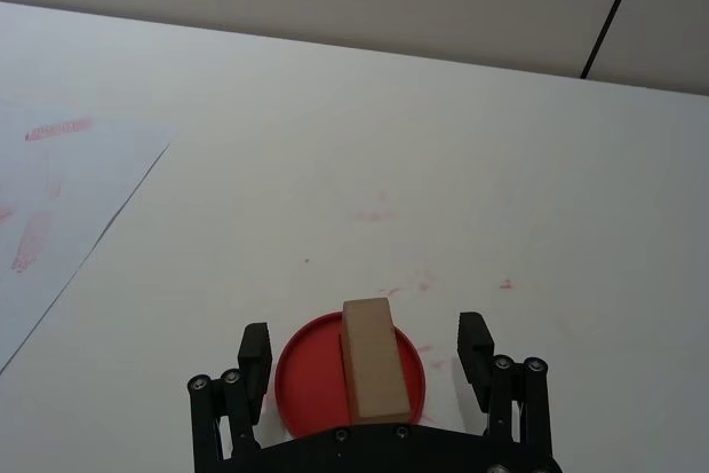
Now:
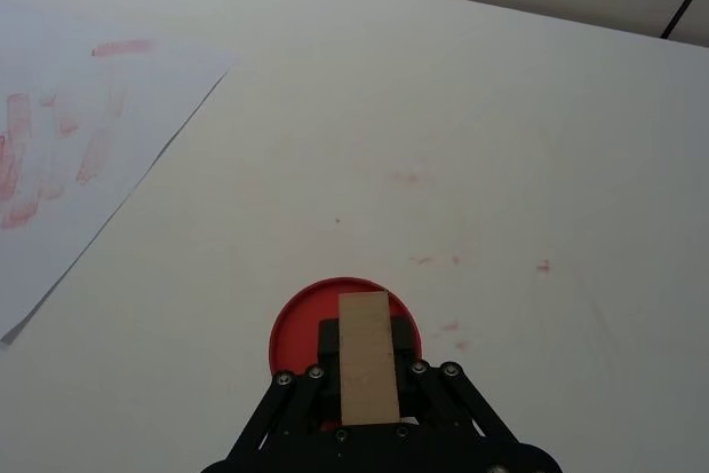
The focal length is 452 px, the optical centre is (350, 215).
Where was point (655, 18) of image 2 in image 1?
[573, 60]
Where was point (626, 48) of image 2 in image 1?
[553, 86]
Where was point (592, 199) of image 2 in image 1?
[542, 219]
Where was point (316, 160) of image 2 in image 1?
[281, 205]
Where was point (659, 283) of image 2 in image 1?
[610, 289]
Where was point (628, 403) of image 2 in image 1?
[598, 404]
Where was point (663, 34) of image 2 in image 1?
[582, 74]
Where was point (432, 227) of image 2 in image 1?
[398, 257]
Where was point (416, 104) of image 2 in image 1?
[372, 147]
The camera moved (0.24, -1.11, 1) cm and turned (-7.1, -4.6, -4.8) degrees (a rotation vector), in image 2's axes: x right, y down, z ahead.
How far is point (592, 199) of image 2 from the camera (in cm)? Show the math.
Match in image 1: (542, 219)
Lens distortion: small
Corrected for the turn = (542, 219) rotated by (7.1, 4.6, 4.8) degrees = (589, 180)
Parallax in y = 180 - 199 = -19 px
Pixels from centre = 180 - 215 = -35 px
Depth = (focal length * move down - pixels from centre * move ahead) / parallax = (452 * (-1.11) - (-35) * 1) / (-19) = (-501.72 - (-35)) / (-19) = -466.72 / (-19) = 24.6 cm
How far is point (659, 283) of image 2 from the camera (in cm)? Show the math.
Match in image 1: (610, 289)
Lens distortion: small
Corrected for the turn = (610, 289) rotated by (7.1, 4.6, 4.8) degrees = (651, 258)
Parallax in y = 258 - 283 = -25 px
Pixels from centre = 258 - 215 = 43 px
Depth = (focal length * move down - pixels from centre * move ahead) / parallax = (452 * (-1.11) - 43 * 1) / (-25) = (-501.72 - 43) / (-25) = -544.72 / (-25) = 21.8 cm
